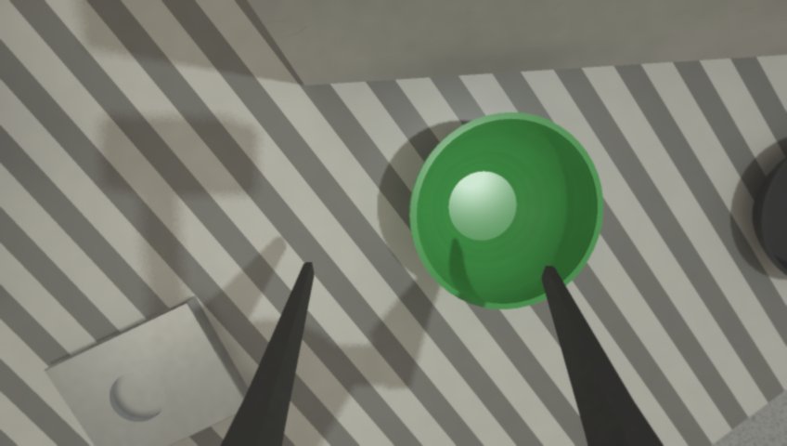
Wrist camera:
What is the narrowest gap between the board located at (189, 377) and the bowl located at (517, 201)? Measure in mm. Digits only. 113
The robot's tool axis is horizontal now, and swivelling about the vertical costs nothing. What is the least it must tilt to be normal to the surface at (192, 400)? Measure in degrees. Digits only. 90
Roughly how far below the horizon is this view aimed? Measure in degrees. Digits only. 81
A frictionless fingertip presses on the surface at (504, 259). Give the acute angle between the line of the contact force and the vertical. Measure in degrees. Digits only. 46
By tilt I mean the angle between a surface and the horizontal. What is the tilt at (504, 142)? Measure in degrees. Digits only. 53
